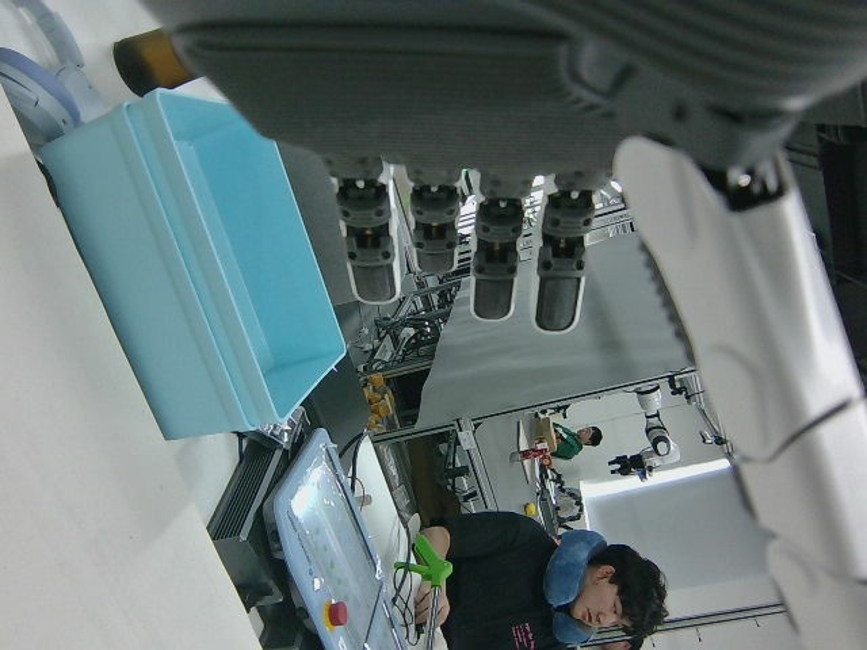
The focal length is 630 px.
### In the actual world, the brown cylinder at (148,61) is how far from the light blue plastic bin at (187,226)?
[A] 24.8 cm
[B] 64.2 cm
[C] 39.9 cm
[C]

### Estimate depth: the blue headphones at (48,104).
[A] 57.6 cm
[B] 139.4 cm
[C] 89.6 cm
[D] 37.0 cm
[A]

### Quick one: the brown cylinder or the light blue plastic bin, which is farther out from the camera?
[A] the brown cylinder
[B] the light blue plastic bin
[A]

